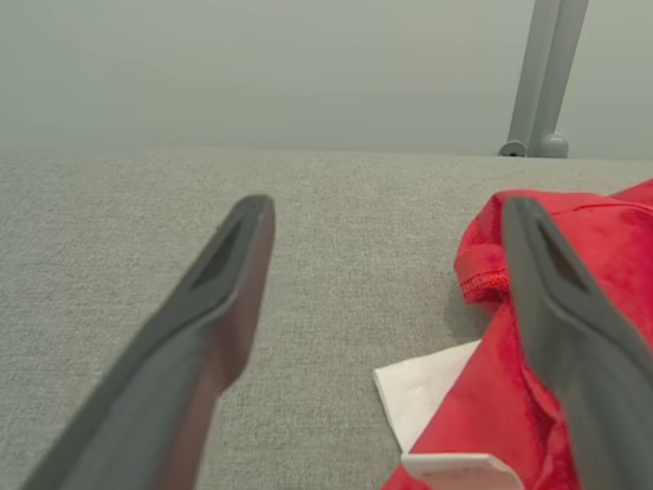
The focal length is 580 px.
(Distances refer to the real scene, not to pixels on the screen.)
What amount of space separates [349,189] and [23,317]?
193 mm

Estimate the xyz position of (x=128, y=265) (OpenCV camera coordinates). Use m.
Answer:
(-0.101, 0.010, 0.308)

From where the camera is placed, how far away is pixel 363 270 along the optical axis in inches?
11.93

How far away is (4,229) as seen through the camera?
0.34 m

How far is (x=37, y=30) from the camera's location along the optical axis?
0.66m

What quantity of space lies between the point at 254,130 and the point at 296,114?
58mm

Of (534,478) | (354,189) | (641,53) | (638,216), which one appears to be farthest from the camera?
(641,53)

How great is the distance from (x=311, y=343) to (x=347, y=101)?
498 mm

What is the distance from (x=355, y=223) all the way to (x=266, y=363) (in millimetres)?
114

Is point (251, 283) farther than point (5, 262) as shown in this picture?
No

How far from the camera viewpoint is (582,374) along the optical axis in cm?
7.5

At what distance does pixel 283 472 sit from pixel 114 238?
0.17 metres

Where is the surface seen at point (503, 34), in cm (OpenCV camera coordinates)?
(21.2, -25.0, 65.1)

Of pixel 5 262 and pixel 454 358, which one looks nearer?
pixel 454 358

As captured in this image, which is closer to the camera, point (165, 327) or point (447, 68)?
point (165, 327)

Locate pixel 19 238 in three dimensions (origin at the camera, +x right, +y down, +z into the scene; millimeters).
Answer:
(-169, -4, 332)

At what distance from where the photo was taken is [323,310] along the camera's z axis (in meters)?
0.28

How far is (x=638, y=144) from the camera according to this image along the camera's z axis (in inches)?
29.30

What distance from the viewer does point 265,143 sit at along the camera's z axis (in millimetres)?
742

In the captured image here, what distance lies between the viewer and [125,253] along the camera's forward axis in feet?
1.04

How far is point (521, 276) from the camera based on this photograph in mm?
93

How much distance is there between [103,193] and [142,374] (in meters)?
0.32

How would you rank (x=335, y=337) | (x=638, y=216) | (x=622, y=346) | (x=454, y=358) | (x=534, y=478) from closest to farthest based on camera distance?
1. (x=622, y=346)
2. (x=534, y=478)
3. (x=638, y=216)
4. (x=454, y=358)
5. (x=335, y=337)
